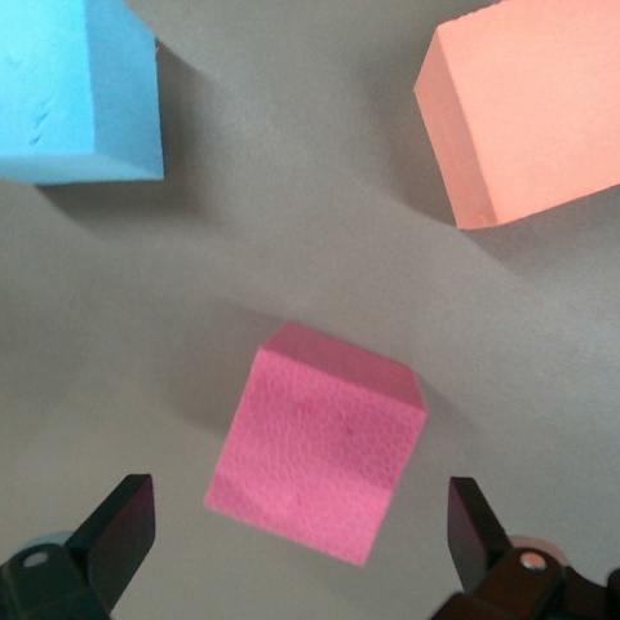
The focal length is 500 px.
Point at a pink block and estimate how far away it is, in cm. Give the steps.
Location: (326, 426)
Edge pixels: (238, 410), (400, 473)
Size in pixels = sqrt((400 - 238)^2 + (473 - 410)^2) = 174 px
Real size: about 5.8 cm
Distance = focal length * real size / size in pixels = 500 * 5.8 / 174 = 16.7 cm
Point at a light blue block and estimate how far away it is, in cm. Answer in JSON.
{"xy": [36, 91], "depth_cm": 15.4}
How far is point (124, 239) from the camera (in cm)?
22.0
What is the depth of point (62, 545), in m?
0.11
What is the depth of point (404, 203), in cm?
21.2
